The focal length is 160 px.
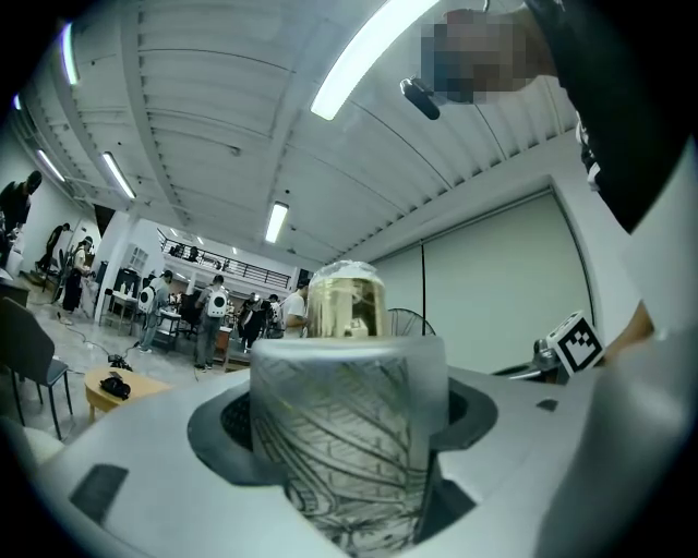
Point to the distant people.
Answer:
(208,317)

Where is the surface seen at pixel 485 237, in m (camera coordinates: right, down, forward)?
(1.509, -0.474, 1.468)

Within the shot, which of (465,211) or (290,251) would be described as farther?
(290,251)

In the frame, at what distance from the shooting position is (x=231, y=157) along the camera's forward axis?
4.886 feet

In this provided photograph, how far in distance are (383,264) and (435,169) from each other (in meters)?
1.746

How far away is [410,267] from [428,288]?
1.525 ft

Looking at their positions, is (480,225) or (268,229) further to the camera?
(268,229)

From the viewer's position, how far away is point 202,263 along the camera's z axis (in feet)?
18.160

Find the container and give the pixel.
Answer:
[347,426]

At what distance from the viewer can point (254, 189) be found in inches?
79.61

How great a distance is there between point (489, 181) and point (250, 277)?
711.4 cm

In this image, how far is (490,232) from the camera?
1431 mm

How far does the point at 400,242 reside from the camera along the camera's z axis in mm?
2399

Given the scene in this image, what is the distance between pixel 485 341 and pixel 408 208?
1.884m

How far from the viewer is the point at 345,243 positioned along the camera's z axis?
129.95 inches

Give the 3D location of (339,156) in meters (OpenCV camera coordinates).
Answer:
(-0.089, -1.324, 1.517)

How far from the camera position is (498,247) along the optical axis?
1.328 meters

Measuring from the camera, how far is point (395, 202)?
2061mm

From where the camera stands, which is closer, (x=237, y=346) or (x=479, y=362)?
(x=479, y=362)
